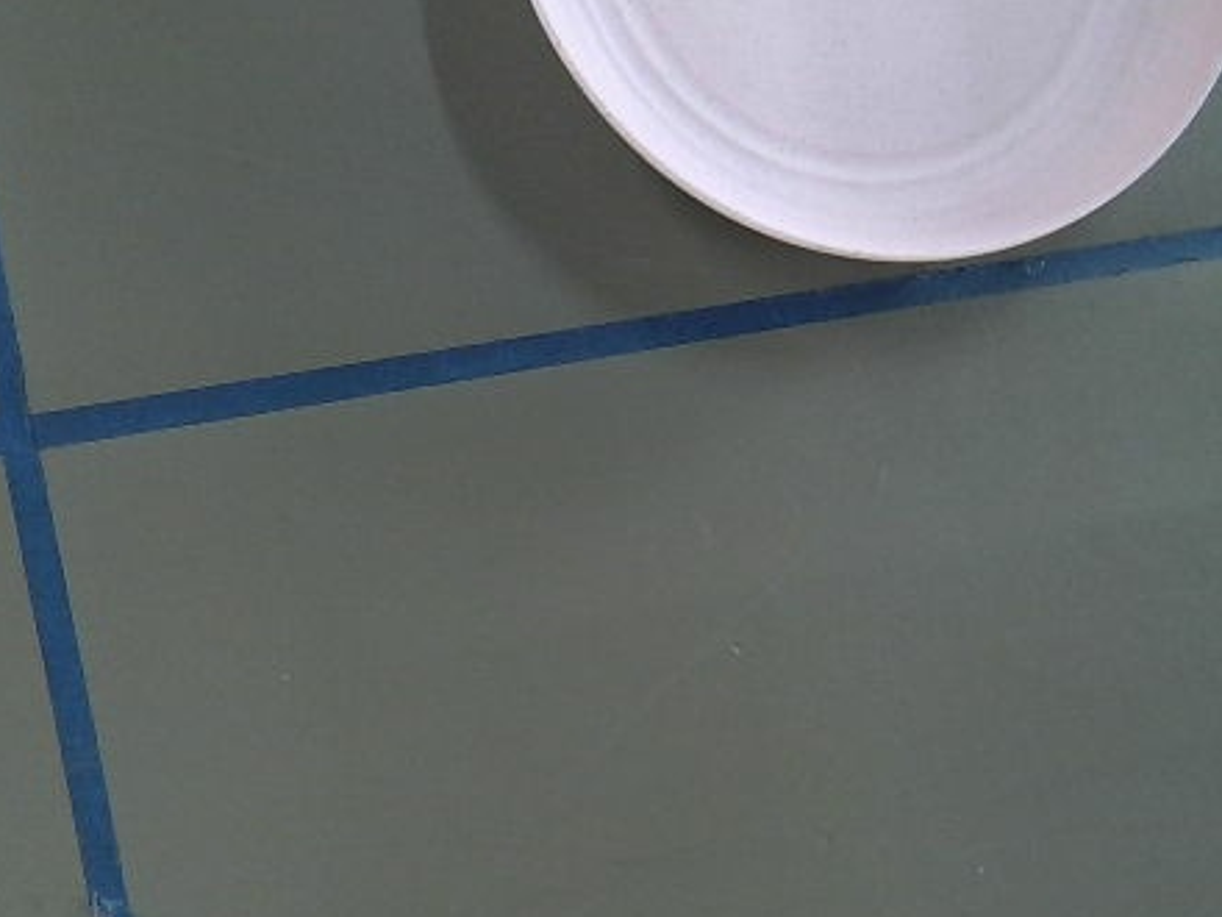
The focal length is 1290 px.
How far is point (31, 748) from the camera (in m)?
0.36
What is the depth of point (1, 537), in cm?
36.1
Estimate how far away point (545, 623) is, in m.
0.38
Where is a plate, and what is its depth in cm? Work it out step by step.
Location: (879, 104)
Edge pixels: (598, 105), (1198, 105)
Size in the image = 1198 − 598 = 600 px
True size ≈ 17.9 cm
Depth = focal length × true size / size in the image = 1290 × 17.9 / 600 = 38.5 cm
